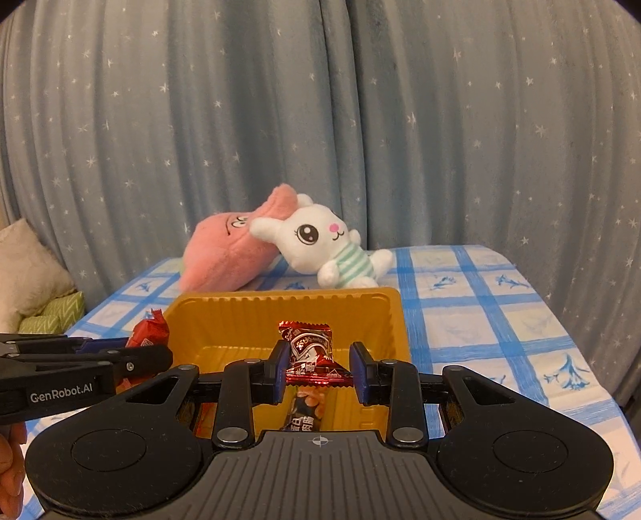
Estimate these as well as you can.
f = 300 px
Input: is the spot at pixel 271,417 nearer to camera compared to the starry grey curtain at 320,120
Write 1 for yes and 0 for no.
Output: 1
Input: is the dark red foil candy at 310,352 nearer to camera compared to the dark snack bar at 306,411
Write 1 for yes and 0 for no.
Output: 1
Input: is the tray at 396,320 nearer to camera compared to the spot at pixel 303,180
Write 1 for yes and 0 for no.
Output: 1
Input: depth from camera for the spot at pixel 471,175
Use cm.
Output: ~55.6 centimeters
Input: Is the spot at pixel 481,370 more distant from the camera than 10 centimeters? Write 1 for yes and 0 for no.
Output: 1
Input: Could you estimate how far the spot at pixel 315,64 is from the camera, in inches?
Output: ~17.9 inches
